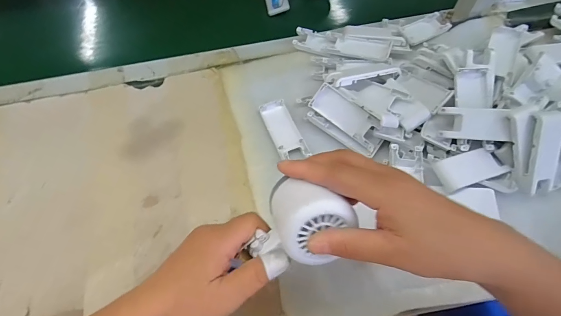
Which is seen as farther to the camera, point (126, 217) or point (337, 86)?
point (337, 86)

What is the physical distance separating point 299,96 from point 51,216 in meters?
0.362

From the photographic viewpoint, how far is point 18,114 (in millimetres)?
454

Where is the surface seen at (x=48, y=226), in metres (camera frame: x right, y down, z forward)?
(-0.281, 0.083, 0.373)

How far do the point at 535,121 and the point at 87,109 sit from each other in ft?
1.938

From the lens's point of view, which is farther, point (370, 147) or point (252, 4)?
point (252, 4)

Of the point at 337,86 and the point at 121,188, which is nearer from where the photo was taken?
the point at 121,188

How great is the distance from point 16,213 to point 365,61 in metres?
0.522

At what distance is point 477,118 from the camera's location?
0.391m

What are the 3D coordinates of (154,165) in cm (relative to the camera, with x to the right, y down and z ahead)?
(-16.9, 1.0, 41.6)

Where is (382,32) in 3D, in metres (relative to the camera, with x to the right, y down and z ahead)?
(0.172, -0.211, 0.531)

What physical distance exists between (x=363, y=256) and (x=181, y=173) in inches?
11.06

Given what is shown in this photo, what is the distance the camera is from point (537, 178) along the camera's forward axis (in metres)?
0.401

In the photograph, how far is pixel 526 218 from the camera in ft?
1.324

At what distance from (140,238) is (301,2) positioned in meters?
0.532

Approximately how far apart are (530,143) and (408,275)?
21.3 cm

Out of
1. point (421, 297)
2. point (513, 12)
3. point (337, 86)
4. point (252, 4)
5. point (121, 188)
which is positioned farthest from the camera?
point (252, 4)

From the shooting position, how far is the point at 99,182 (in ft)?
1.311

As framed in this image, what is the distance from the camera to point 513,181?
1.305 feet

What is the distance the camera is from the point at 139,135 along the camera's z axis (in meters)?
0.434

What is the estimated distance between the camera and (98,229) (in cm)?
37.5

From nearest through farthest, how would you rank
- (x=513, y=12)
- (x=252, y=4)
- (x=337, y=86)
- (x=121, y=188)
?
1. (x=121, y=188)
2. (x=337, y=86)
3. (x=513, y=12)
4. (x=252, y=4)

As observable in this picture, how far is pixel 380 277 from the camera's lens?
0.361 meters
